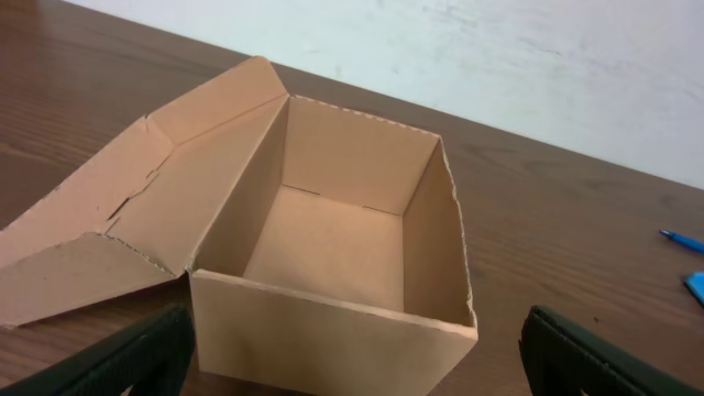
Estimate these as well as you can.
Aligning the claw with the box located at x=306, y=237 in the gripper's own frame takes 4.4 cm left and 9.8 cm down.
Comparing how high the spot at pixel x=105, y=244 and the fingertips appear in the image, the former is higher.
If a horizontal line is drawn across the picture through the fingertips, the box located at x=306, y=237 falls above it.
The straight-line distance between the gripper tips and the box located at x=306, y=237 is 22.7 cm.
